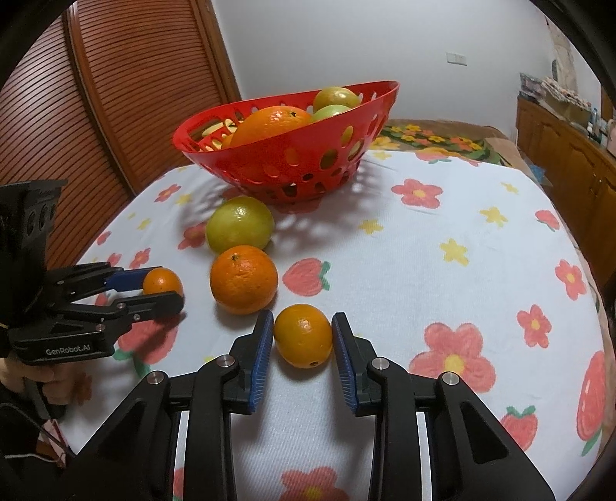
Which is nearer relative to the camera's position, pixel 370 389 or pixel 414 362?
pixel 370 389

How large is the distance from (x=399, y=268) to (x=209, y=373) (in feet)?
0.45

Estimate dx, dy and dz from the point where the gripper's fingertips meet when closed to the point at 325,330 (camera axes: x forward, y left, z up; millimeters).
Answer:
(-13, -11, -2)

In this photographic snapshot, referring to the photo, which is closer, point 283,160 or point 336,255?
point 283,160

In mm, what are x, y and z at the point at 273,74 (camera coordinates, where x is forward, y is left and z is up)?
(1640, 245, 1589)

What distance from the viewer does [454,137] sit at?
35.07 inches

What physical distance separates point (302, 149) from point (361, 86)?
0.18 m

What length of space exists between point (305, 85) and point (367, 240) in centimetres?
206.8

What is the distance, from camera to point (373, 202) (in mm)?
215

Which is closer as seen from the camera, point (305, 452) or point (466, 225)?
point (305, 452)

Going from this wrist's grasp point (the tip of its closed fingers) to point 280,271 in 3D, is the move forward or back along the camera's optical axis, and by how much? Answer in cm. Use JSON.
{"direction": "forward", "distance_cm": 5.0}

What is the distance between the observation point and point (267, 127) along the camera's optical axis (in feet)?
0.57

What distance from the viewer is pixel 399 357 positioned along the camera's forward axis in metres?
0.12

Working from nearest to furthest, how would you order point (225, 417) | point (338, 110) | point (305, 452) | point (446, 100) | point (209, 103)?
point (225, 417) → point (305, 452) → point (338, 110) → point (209, 103) → point (446, 100)

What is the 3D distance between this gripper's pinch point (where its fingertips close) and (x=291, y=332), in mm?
17

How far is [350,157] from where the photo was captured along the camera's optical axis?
0.614 ft

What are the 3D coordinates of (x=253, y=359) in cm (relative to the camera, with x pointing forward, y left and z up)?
(8.2, 1.8, -3.9)

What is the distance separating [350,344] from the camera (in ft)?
0.30

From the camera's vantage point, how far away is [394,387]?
64mm

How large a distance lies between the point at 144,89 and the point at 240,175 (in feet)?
2.97

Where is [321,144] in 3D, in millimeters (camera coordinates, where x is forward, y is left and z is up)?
(151, -13, 76)

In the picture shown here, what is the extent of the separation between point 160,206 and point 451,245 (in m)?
0.38

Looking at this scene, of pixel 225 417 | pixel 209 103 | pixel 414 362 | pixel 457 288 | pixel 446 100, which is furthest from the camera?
pixel 446 100

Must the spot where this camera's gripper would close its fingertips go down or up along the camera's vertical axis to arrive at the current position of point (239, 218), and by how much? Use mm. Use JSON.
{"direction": "up", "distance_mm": 63}

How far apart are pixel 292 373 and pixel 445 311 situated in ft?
0.33

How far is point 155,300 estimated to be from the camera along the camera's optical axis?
0.14 meters

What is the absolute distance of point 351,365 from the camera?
7.9 centimetres
